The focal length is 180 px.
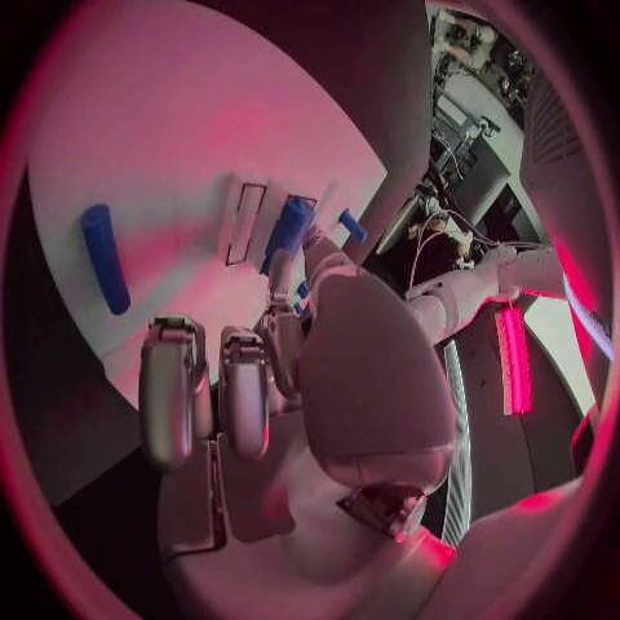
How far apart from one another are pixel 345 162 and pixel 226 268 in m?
0.150

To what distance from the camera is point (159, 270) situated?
0.292 feet

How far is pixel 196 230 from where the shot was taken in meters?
0.096

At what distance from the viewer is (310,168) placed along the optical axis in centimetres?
13.4

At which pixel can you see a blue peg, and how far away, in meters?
(288,231), 0.128 meters

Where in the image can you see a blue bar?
(103,256)

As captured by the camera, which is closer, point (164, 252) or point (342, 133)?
point (164, 252)

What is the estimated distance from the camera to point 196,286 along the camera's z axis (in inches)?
4.95

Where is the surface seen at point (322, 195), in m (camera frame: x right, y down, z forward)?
(0.018, -0.099, 0.173)

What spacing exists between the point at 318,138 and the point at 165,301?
0.519 feet

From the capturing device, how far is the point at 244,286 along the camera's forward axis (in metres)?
0.181

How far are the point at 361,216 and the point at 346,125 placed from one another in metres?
0.196

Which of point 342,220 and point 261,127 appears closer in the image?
point 261,127

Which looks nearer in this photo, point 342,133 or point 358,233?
point 342,133

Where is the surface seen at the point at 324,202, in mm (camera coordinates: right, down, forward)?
(22, -99, 184)

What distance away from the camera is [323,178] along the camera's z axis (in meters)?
0.155

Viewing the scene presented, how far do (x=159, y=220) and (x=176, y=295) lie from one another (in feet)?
0.180

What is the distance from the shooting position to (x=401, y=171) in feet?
0.988

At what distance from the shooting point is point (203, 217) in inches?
3.70
